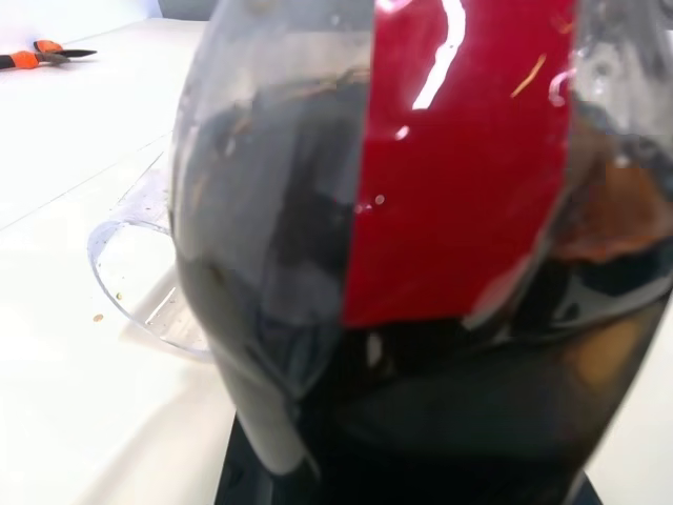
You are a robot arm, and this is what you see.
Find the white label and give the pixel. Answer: Not found
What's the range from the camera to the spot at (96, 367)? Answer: Around 147 millimeters
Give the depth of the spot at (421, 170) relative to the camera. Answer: Around 90 millimeters
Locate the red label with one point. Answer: (452, 158)
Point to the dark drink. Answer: (442, 411)
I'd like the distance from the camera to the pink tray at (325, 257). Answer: Not visible
